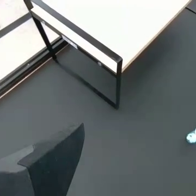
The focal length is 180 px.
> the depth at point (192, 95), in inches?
16in
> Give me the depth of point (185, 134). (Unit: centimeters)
36cm
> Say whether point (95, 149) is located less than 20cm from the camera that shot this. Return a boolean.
false
